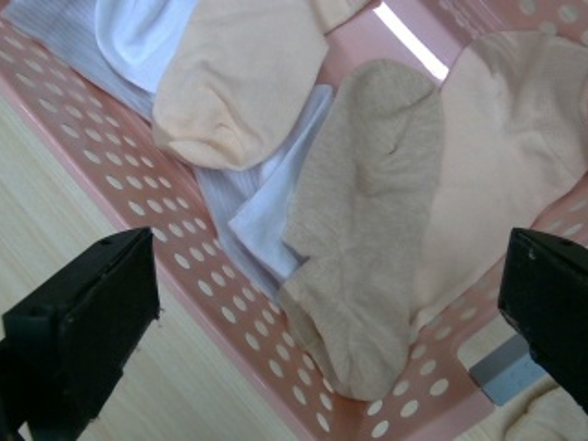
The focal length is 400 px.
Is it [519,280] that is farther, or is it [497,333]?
[497,333]

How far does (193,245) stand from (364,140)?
0.10 meters

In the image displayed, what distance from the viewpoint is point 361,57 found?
0.22m

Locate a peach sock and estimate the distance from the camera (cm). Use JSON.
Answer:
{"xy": [243, 76], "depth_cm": 20.7}

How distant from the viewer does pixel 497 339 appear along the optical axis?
161mm

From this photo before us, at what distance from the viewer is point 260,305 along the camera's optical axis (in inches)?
7.86

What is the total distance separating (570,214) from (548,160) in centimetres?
3.1

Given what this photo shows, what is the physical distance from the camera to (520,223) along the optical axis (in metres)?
0.21

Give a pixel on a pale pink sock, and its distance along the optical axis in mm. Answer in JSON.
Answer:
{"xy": [513, 138], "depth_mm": 209}

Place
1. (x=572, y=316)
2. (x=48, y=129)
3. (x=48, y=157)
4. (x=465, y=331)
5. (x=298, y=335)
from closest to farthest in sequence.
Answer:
(x=572, y=316)
(x=48, y=129)
(x=465, y=331)
(x=298, y=335)
(x=48, y=157)

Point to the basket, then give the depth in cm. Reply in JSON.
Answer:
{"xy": [182, 248], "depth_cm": 17.8}

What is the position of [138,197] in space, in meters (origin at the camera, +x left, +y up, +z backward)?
(0.070, 0.010, -0.180)

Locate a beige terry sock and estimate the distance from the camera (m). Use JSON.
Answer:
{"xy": [364, 241], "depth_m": 0.199}

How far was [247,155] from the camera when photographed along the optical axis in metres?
0.20

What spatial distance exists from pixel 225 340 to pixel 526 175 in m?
0.17

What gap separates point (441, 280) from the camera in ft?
0.70

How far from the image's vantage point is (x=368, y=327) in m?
0.19

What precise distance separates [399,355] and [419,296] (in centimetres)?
3.9

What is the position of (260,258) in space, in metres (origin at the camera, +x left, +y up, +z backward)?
(0.017, -0.019, -0.200)

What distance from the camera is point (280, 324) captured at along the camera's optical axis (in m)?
0.20
